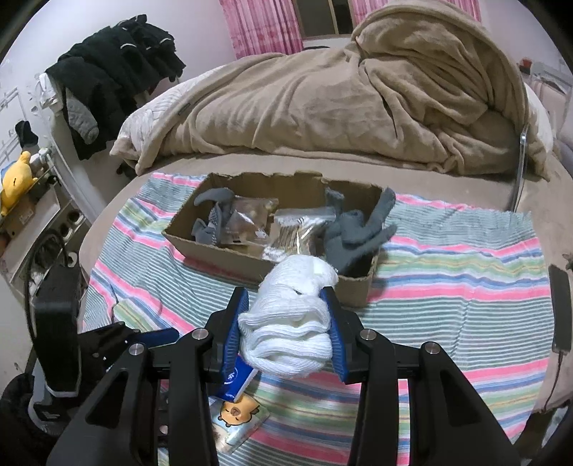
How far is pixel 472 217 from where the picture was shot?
245 millimetres

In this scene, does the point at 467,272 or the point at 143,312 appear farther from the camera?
the point at 143,312

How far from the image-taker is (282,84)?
45.1cm

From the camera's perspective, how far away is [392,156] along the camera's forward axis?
40.5cm

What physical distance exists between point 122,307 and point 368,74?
63.7cm

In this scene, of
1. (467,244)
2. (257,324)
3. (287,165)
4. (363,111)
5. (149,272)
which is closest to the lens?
(257,324)

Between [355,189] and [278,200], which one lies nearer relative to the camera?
[355,189]

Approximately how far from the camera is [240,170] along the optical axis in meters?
0.496

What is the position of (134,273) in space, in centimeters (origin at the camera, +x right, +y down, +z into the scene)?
(-27.5, 7.4, 32.8)

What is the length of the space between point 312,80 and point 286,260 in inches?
18.00

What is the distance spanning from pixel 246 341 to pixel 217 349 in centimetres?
2.3

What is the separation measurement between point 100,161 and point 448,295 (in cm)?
198.3

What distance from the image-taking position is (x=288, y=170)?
1.503 ft

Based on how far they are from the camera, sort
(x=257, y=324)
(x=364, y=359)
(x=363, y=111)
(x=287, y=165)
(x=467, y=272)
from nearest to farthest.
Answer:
(x=364, y=359) → (x=257, y=324) → (x=467, y=272) → (x=363, y=111) → (x=287, y=165)

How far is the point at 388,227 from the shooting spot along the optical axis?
6.71 inches

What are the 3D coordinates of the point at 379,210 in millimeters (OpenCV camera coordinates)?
(88, -22, 195)

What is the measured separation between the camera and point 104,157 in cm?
121.2

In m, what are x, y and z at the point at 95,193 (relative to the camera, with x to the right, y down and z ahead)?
(-1.465, -0.306, 1.203)

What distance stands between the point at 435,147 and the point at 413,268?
11.70 inches

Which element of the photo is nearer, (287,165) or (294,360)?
(294,360)

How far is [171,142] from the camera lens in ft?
1.896

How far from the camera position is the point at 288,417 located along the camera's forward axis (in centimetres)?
15.3

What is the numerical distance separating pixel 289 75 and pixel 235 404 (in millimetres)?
682
